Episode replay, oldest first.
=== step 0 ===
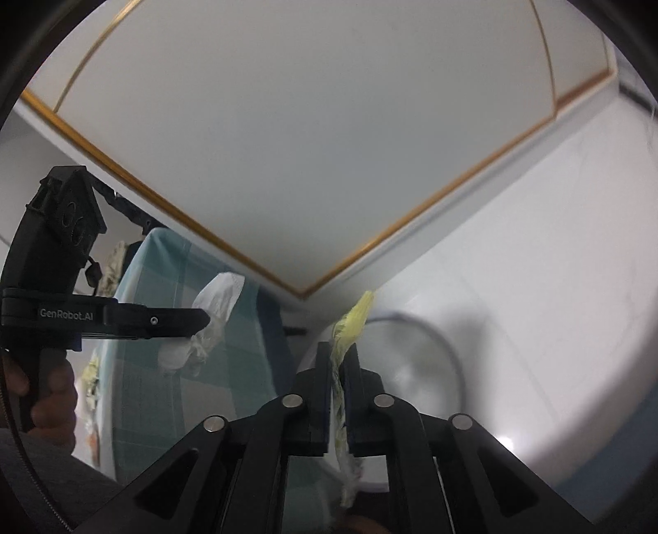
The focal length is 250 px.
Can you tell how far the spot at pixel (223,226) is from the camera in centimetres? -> 34.0cm
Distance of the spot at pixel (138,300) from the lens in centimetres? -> 24.1cm
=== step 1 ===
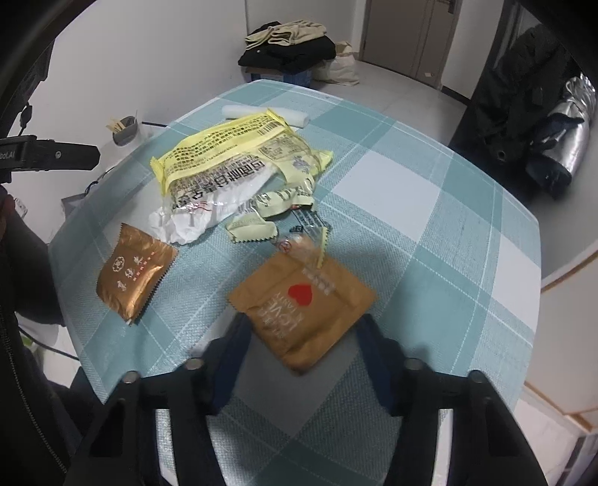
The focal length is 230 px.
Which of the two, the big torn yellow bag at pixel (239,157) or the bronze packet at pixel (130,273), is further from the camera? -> the big torn yellow bag
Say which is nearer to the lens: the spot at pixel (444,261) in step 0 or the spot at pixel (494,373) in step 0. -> the spot at pixel (494,373) in step 0
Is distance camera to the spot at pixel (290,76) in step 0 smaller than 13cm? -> nope
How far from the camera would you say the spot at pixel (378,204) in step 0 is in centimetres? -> 41.4cm
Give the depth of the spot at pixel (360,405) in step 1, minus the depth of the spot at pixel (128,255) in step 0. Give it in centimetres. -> -100.4cm
